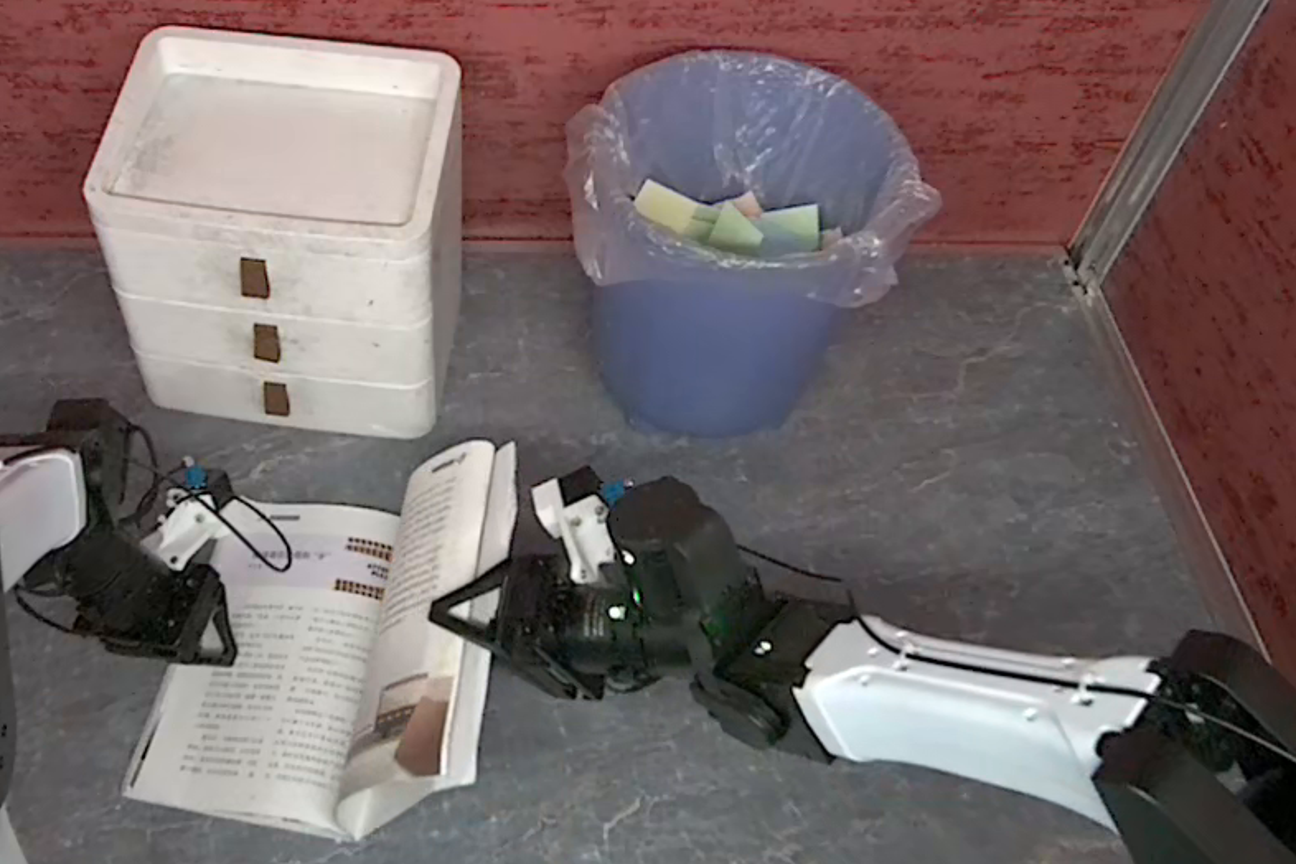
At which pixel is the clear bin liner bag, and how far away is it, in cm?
(691, 126), 100.6 cm
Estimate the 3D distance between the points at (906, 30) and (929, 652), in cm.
66.5
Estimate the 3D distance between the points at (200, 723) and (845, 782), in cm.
48.5
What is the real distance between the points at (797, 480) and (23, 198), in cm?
81.5
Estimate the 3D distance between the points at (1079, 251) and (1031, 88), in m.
0.23
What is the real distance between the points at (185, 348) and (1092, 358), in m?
0.87
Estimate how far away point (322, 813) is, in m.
0.85
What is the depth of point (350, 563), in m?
0.97
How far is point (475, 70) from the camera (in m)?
1.10
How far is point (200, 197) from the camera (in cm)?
93.4
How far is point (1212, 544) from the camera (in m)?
1.07
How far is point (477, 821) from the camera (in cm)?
87.0
